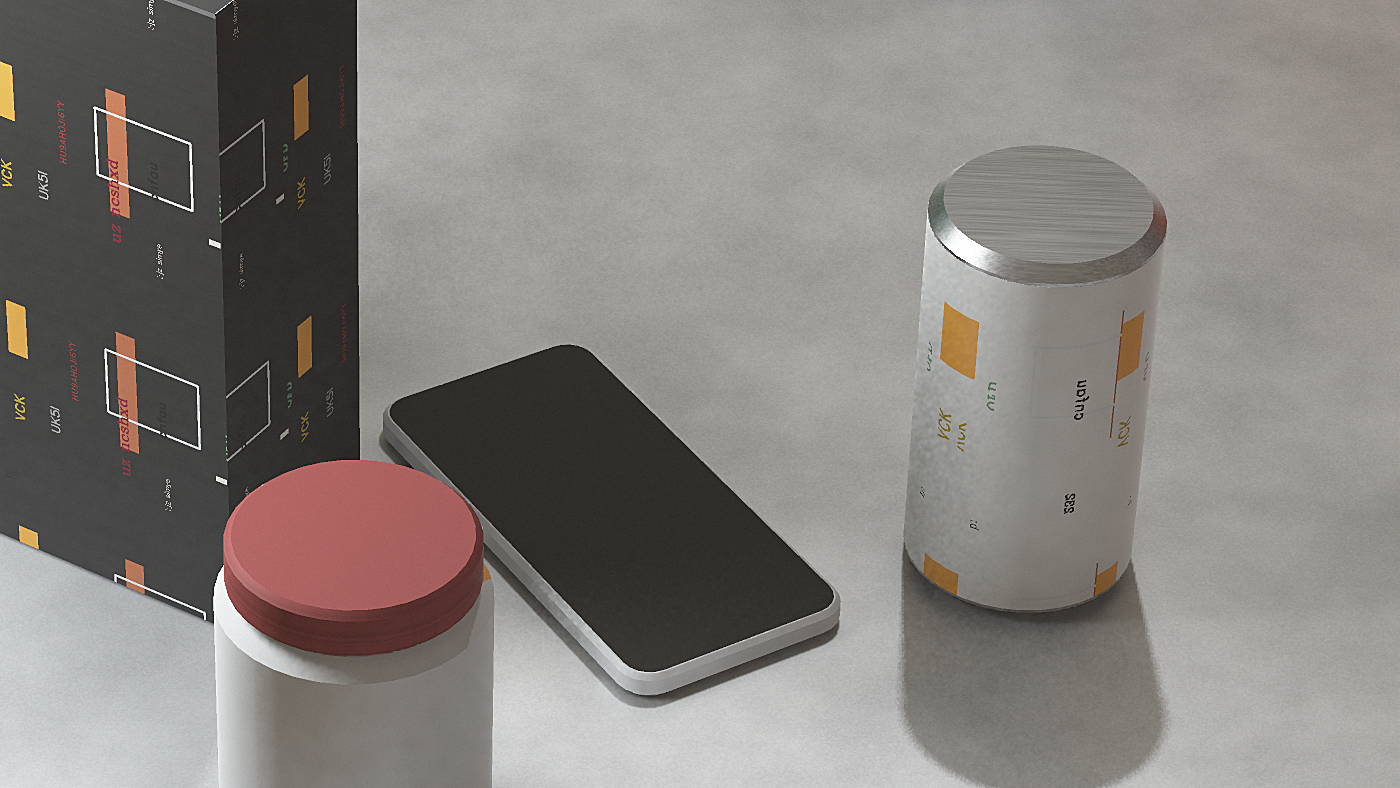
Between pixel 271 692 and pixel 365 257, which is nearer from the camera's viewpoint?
pixel 271 692

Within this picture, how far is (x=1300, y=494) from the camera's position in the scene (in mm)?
1484

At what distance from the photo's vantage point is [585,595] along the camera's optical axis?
1.421 metres

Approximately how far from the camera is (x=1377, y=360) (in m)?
1.540

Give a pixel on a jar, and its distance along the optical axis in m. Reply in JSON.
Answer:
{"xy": [354, 634], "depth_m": 1.260}

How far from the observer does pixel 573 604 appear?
1417mm

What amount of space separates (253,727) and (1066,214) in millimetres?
270

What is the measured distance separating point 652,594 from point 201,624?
12.7 cm

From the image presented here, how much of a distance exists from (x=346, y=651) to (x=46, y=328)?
0.177 metres

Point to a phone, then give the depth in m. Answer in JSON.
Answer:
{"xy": [613, 519], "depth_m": 1.449}

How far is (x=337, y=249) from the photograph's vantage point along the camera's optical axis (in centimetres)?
139.3

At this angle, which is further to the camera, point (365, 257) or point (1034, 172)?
point (365, 257)

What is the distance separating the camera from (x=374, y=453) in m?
1.484

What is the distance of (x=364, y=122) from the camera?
5.337 feet

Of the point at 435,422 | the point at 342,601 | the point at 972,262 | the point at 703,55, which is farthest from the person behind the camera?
the point at 703,55

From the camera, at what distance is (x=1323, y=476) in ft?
4.893

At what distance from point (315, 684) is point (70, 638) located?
164mm

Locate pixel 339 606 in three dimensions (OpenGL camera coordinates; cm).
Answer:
(-9.0, -5.3, -125.9)

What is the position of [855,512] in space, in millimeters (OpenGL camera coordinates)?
(45, -35, -1469)
